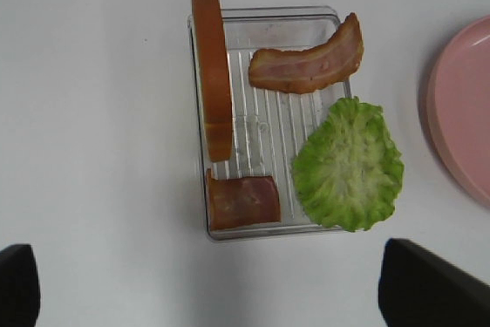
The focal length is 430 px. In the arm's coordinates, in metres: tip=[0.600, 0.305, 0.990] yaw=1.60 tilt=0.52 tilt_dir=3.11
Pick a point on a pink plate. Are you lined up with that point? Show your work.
Pink plate: at (458, 98)
Spot straight below the gripper: (191, 240)
Gap right in the image: about 0.256 m
Gap up in the image: about 0.140 m
Image right, in the arm's axes = (cos(yaw), sin(yaw)) = (cos(1.60), sin(1.60)) = (-0.029, 1.000)
Image up, in the arm's axes = (-sin(yaw), cos(yaw)) = (-1.000, -0.029)
Move = gap right * image right + gap up * image up = 0.256 * (-0.029, 1.000) + 0.140 * (-1.000, -0.029) = (-0.147, 0.252) m
Target = tip + move = (0.600, 0.305) + (-0.147, 0.252) = (0.453, 0.557) m
Distance to move = sqrt((-0.147)^2 + 0.252^2) = 0.292 m
Lined up (within 0.02 m)? 0.292 >= 0.02, so no
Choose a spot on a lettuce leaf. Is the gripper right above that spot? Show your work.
Lettuce leaf: at (347, 168)
Spot straight below the gripper: (191, 240)
Gap right in the image: about 0.127 m
Gap up in the image: about 0.062 m
Image right, in the arm's axes = (cos(yaw), sin(yaw)) = (cos(1.60), sin(1.60)) = (-0.029, 1.000)
Image up, in the arm's axes = (-sin(yaw), cos(yaw)) = (-1.000, -0.029)
Move = gap right * image right + gap up * image up = 0.127 * (-0.029, 1.000) + 0.062 * (-1.000, -0.029) = (-0.066, 0.125) m
Target = tip + move = (0.600, 0.305) + (-0.066, 0.125) = (0.534, 0.430) m
Distance to move = sqrt((-0.066)^2 + 0.125^2) = 0.141 m
Lined up (within 0.02 m)? 0.141 >= 0.02, so no
